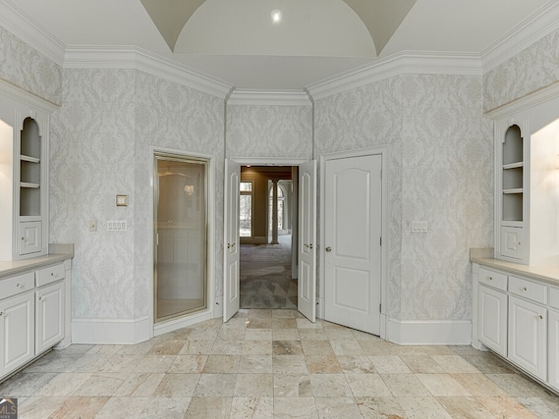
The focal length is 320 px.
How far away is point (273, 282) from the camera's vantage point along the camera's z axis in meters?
6.48

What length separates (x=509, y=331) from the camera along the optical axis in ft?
9.89

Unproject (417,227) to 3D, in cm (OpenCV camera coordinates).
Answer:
(150, 19, 359)

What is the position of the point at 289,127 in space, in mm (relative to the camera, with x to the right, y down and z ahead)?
(133, -1158, 4554)

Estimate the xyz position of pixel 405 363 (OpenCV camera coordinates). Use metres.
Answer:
(1.20, 1.47, 3.13)

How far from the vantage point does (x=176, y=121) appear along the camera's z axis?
12.6 feet

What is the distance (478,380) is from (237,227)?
3.10 metres

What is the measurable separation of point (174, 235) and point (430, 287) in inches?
120

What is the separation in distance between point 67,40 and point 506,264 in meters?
4.88

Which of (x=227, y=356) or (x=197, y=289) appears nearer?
(x=227, y=356)

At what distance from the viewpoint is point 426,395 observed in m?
2.60

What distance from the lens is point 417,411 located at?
2395 millimetres

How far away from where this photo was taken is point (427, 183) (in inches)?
141

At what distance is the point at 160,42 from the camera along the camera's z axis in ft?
10.7

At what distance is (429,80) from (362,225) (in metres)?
1.76

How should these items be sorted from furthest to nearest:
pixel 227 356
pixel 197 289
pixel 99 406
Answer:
1. pixel 197 289
2. pixel 227 356
3. pixel 99 406

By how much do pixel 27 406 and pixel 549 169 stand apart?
189 inches

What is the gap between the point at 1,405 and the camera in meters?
2.24

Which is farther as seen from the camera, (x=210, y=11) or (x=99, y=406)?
(x=210, y=11)

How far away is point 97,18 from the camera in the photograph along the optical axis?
285 cm

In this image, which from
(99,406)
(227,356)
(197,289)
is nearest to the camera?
(99,406)

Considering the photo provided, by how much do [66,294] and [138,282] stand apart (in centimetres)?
70

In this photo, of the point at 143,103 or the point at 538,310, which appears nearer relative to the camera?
the point at 538,310
